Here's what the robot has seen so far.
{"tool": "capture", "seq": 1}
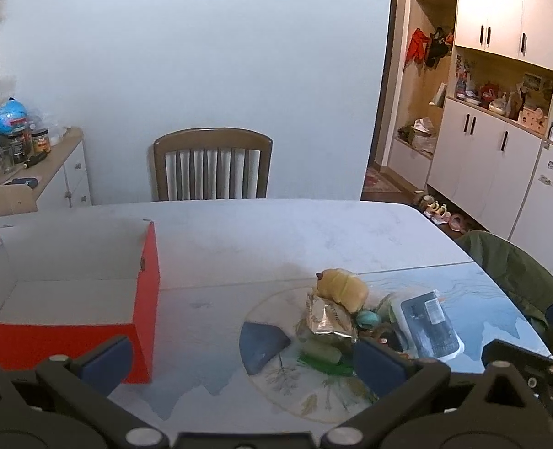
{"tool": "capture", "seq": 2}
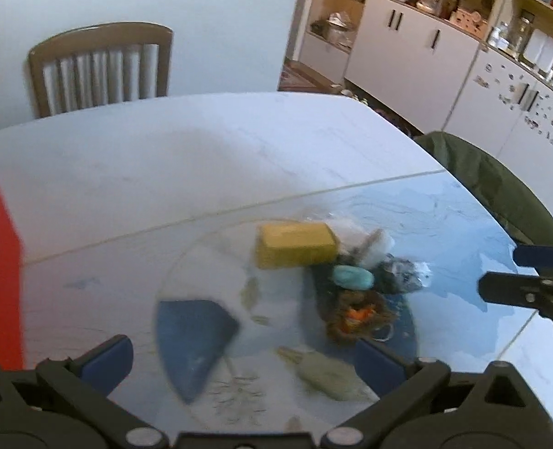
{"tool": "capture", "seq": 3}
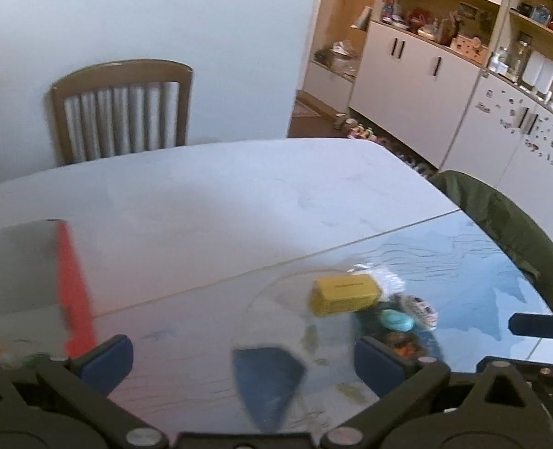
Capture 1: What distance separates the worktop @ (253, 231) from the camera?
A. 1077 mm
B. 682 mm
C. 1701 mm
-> B
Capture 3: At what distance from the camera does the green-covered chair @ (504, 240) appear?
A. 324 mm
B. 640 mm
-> B
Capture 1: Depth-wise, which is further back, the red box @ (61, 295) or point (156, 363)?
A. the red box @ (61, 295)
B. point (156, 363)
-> A
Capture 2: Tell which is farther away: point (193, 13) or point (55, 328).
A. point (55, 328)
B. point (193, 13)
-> B
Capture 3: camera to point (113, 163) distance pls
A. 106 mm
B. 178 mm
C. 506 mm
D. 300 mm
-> C
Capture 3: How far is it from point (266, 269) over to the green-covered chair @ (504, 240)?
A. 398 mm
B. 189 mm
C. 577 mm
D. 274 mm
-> C
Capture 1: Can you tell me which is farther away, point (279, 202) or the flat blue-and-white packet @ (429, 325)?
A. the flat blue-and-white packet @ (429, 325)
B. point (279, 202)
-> B
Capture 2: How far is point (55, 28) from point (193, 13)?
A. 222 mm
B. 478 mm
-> B
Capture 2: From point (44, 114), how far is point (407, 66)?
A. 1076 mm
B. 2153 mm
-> B
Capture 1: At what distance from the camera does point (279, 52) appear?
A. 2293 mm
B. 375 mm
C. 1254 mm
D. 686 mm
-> C
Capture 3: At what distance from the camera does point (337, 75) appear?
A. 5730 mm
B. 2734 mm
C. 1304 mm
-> B
